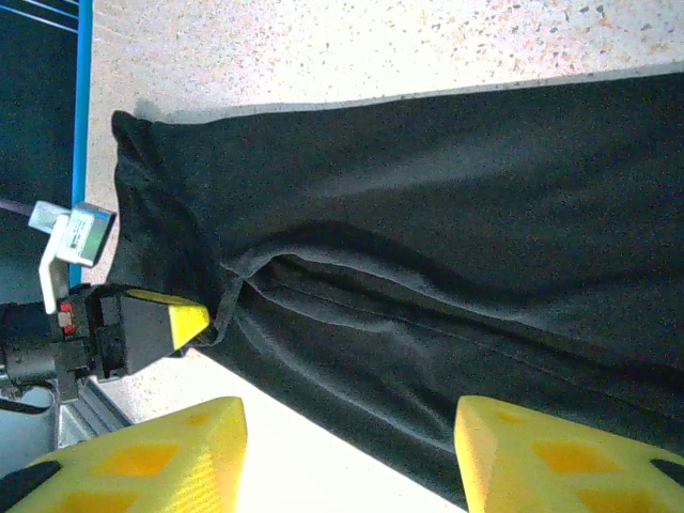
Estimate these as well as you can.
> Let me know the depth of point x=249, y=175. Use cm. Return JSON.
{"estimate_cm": 35.1}
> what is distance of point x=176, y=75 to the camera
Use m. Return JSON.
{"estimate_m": 0.423}
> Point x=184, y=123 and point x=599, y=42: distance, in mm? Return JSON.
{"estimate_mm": 361}
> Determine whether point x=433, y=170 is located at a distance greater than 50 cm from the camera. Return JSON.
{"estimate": false}
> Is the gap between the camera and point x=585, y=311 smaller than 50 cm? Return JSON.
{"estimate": true}
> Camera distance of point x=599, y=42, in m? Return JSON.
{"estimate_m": 0.195}
